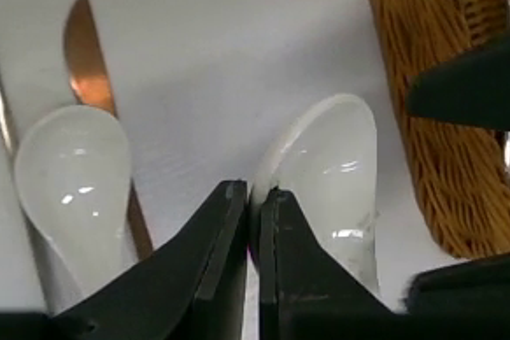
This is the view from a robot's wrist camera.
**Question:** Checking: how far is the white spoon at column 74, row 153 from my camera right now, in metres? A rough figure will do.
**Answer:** It's 0.25 metres away.

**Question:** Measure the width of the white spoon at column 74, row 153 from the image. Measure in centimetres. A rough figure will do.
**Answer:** It measures about 4 centimetres.

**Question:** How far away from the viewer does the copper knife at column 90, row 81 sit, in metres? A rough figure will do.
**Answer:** 0.27 metres from the camera.

